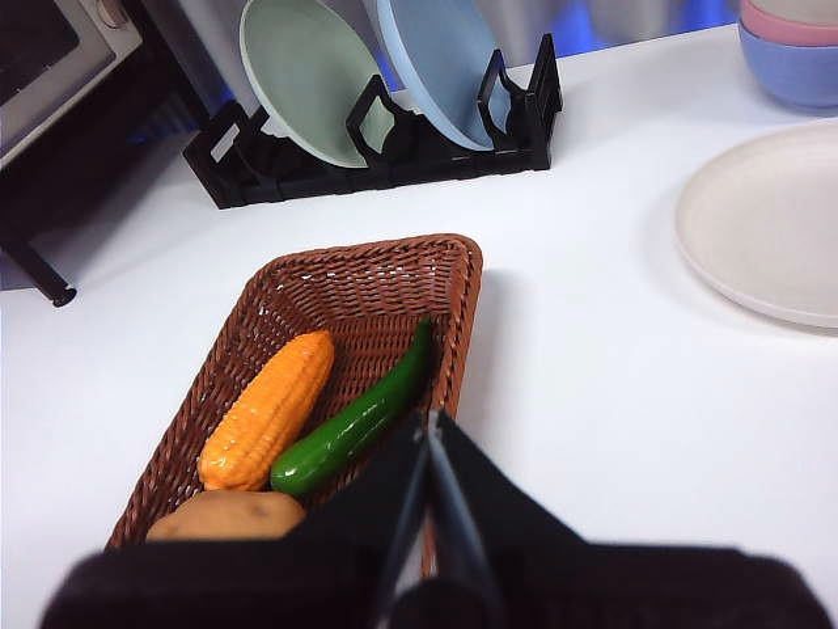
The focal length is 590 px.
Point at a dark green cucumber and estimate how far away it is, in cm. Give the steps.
Location: (338, 439)
Endpoints: (283, 491), (431, 348)
Size in pixels = sqrt((431 - 283)^2 + (491 - 348)^2) = 206 px
Real size: about 13.5 cm
Distance = focal length * real size / size in pixels = 590 * 13.5 / 206 = 38.7 cm
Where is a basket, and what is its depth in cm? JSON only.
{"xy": [368, 294], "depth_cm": 47.6}
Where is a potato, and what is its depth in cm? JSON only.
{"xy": [219, 514], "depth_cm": 32.4}
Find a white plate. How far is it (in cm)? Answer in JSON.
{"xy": [757, 210], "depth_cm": 44.7}
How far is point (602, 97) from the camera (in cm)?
63.6
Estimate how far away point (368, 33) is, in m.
0.707
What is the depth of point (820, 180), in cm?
44.7
